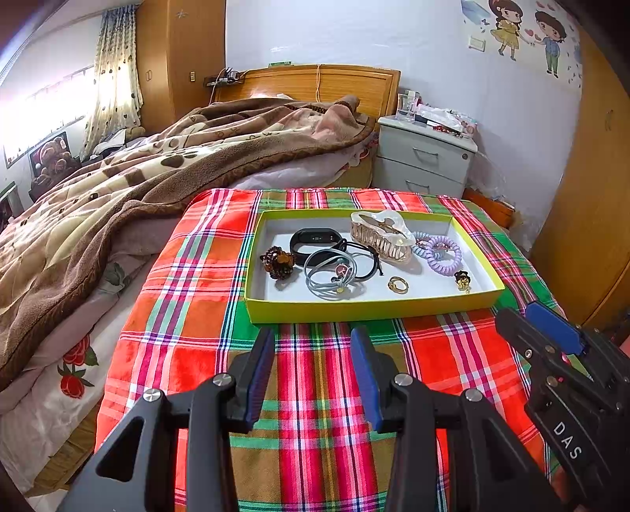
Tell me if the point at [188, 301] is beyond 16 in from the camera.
No
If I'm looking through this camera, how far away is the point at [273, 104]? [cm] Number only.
112.1
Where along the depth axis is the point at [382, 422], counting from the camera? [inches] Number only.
2.5
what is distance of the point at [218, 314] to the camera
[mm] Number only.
220
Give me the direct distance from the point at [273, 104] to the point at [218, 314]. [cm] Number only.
133.7
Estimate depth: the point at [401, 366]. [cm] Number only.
18.6
